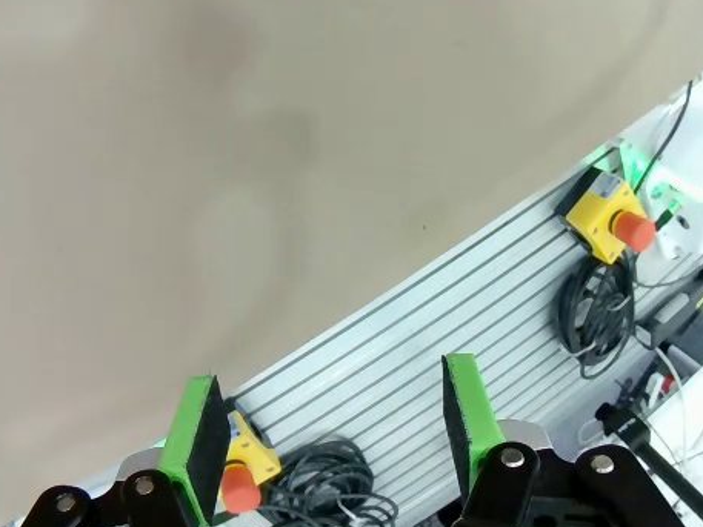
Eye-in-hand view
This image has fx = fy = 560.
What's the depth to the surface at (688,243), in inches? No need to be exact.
26 in
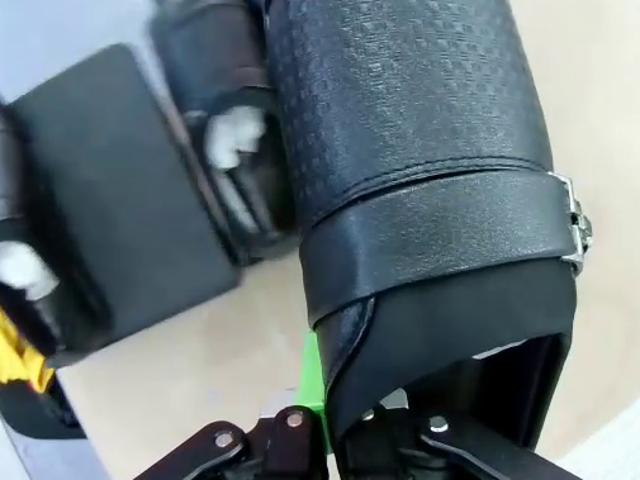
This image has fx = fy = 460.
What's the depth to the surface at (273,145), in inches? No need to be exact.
14 in
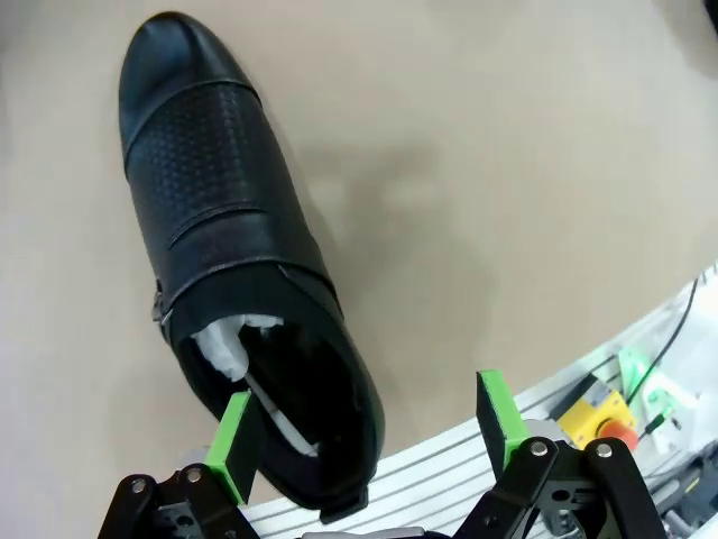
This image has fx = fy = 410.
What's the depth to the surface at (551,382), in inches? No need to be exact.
17 in
